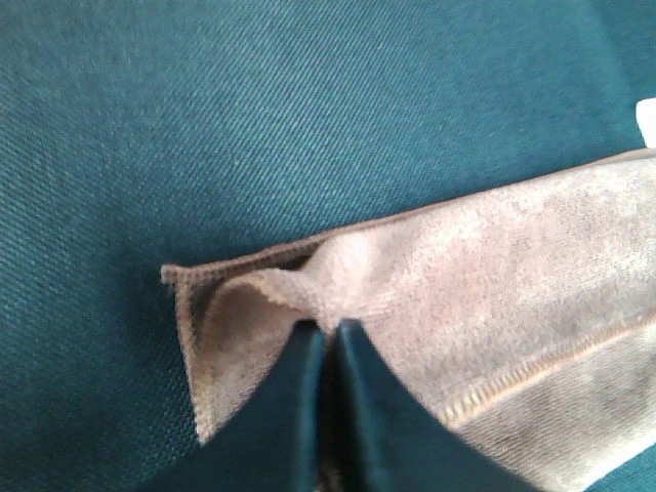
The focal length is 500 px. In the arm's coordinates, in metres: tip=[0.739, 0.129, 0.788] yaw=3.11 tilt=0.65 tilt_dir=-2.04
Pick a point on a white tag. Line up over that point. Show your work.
White tag: pixel (648, 121)
Where the gripper would land: (267, 348)
Offset right in the image ~ 0.205 m
Offset up in the image ~ 0.119 m
Image right, in the arm's axes = (cos(yaw), sin(yaw)) = (cos(3.11), sin(3.11)) = (-1.000, 0.032)
Image up, in the arm's axes = (-sin(yaw), cos(yaw)) = (-0.032, -1.000)
Move = offset right * image right + offset up * image up = 0.205 * (-1.000, 0.032) + 0.119 * (-0.032, -1.000) = (-0.209, -0.112) m
Goal = tip + move = (0.739, 0.129) + (-0.209, -0.112) = (0.530, 0.017) m
Length of the move = sqrt((-0.209)**2 + (-0.112)**2) = 0.237 m
Already lined up (within 0.02 m)? 0.237 >= 0.02, so no
